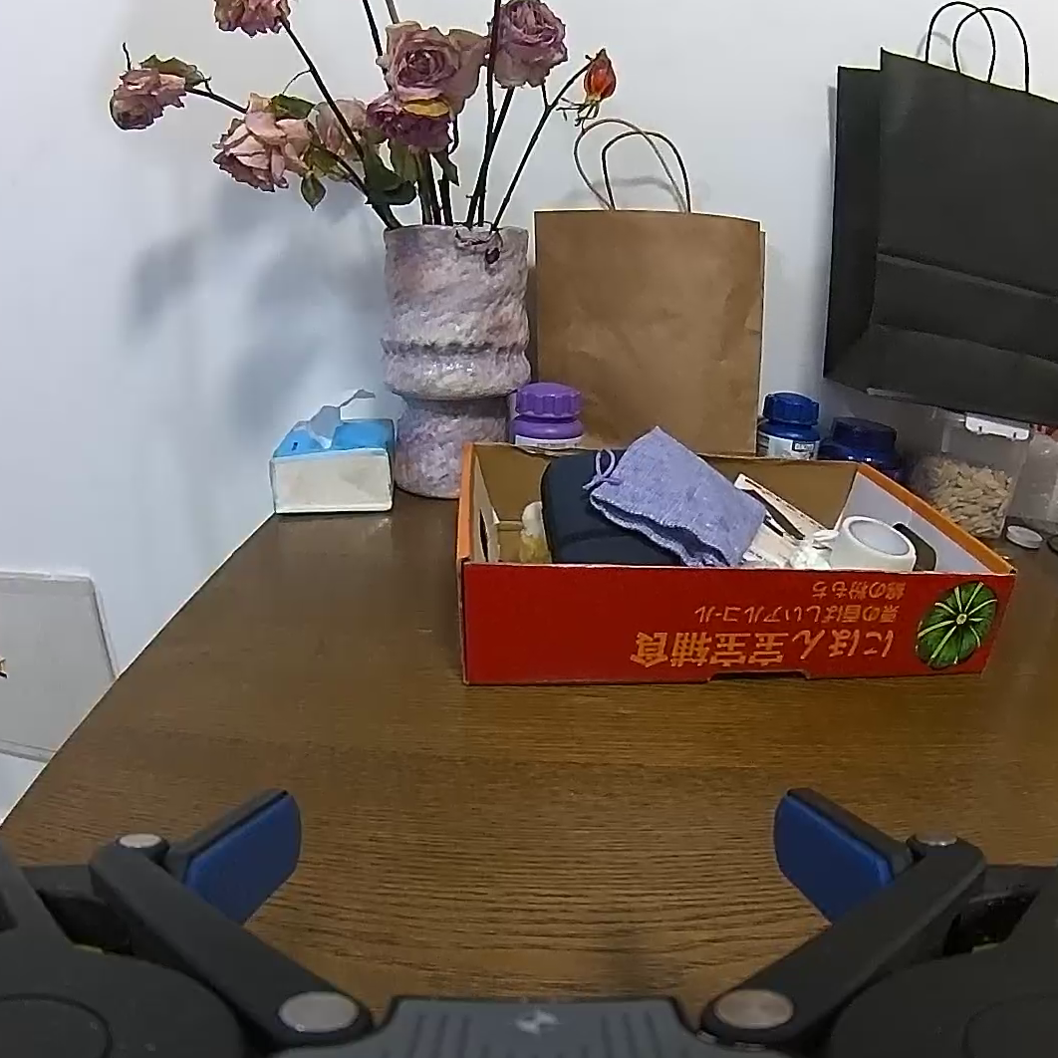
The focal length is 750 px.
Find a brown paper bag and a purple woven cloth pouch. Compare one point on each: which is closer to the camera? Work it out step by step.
Brown paper bag: at (652, 304), depth ≈ 60.1 cm
Purple woven cloth pouch: at (657, 488), depth ≈ 41.7 cm
Comparison: 41.7 < 60.1
Closer: purple woven cloth pouch
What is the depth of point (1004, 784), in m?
0.32
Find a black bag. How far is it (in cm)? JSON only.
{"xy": [972, 196], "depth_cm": 49.7}
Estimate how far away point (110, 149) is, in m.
0.60
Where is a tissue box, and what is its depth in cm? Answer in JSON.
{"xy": [342, 475], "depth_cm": 59.6}
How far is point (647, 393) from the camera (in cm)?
63.2
